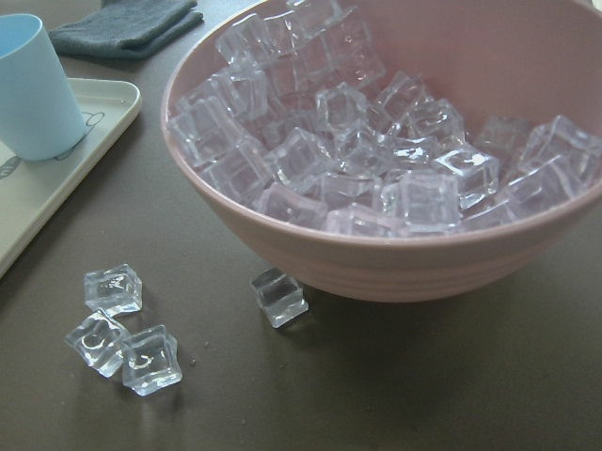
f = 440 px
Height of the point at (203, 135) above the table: 3.5 inches.
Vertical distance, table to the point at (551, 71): 2.6 inches.
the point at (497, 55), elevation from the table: 2.4 inches.
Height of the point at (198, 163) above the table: 3.4 inches.
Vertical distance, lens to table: 7.9 inches.
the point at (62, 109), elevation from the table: 1.4 inches.
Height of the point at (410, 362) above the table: 0.0 inches.
